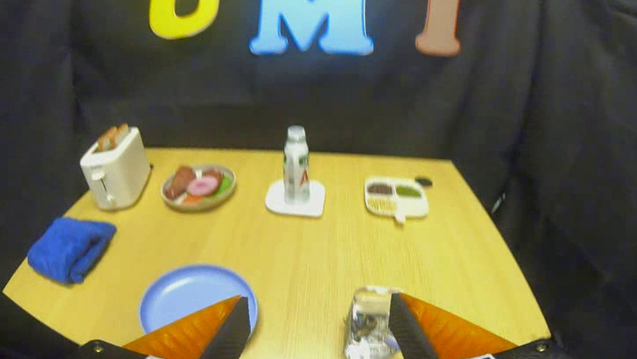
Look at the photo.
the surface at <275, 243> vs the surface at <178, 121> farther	The surface at <178, 121>
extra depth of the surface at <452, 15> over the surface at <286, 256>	9 cm
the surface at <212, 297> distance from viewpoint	42 cm
